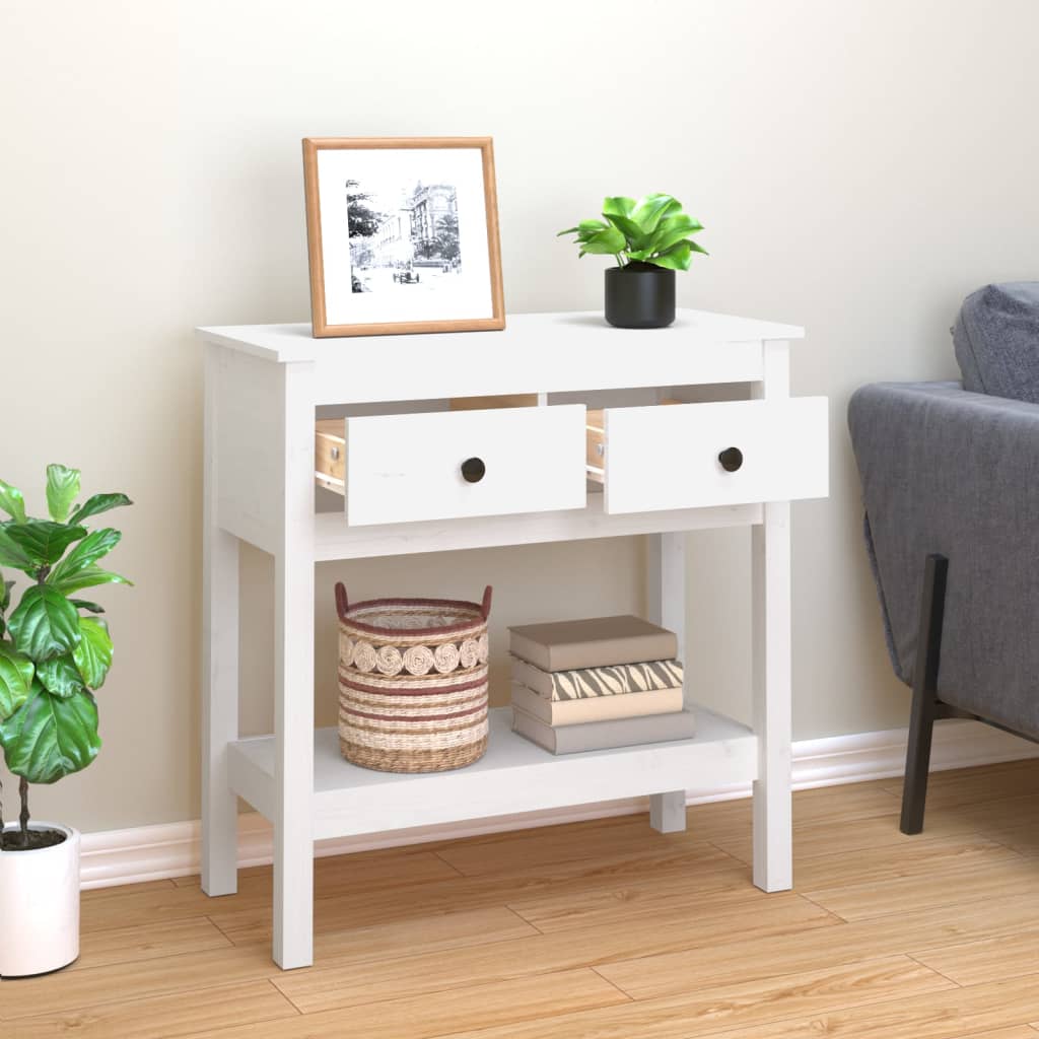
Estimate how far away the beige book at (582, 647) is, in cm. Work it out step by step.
Edge pixels: (509, 651), (675, 636)
Physical size ≈ 22.5 cm
Size in the image = √((675 − 509)² + (651 − 636)²) = 167 px
Focal length ≈ 1660 px
Depth = focal length × physical size ÷ size in the image = 1660 × 22.5 ÷ 167 = 223.7 cm
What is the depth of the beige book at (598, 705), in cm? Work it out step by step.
Edge pixels: (513, 704), (682, 709)
Physical size ≈ 22.4 cm
Size in the image = √((682 − 513)² + (709 − 704)²) = 169 px
Depth = focal length × physical size ÷ size in the image = 1660 × 22.4 ÷ 169 = 220.0 cm
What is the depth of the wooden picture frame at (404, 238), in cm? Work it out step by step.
Edge pixels: (306, 237), (500, 237)
Physical size ≈ 24.3 cm
Size in the image = 500 − 306 = 194 px
Depth = focal length × physical size ÷ size in the image = 1660 × 24.3 ÷ 194 = 207.9 cm
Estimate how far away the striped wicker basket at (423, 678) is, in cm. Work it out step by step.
Edge pixels: (412, 598), (412, 773)
Physical size ≈ 21.7 cm
Size in the image = 773 − 598 = 175 px
Depth = focal length × physical size ÷ size in the image = 1660 × 21.7 ÷ 175 = 205.8 cm
